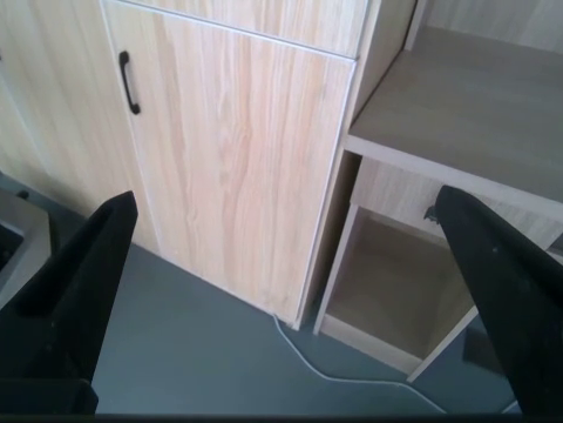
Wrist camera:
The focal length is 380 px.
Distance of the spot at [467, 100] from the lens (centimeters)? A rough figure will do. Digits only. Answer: 65
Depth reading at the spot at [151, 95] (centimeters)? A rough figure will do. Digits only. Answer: 68
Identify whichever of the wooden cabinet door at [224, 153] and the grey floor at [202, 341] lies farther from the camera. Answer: grey floor
